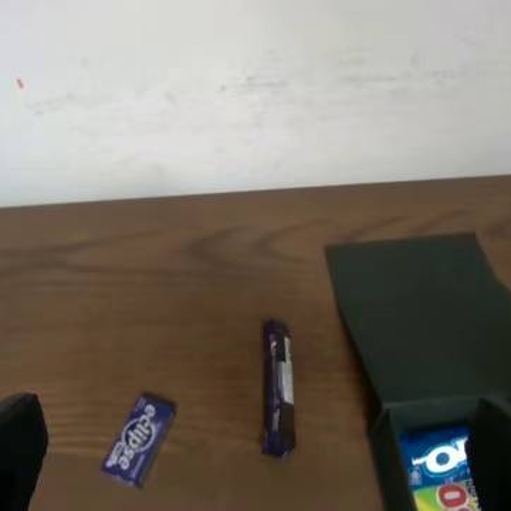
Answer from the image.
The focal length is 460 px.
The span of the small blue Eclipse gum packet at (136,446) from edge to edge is 3.8 centimeters.
